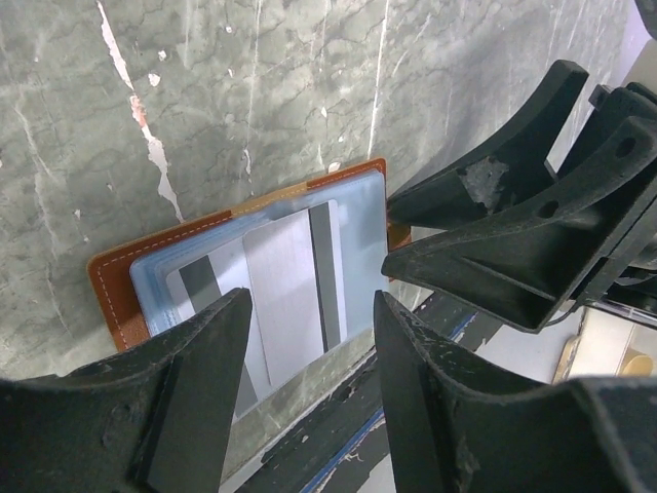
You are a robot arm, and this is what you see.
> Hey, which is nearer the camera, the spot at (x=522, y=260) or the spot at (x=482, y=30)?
spot at (x=522, y=260)
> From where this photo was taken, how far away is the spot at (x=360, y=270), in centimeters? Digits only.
22
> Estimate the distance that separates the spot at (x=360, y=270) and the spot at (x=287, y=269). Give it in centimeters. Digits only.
5
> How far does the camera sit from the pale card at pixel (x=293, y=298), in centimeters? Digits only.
20
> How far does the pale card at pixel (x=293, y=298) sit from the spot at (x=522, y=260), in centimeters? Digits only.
11
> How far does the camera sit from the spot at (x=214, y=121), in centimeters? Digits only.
16
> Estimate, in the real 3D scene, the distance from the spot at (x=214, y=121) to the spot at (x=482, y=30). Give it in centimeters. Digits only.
21
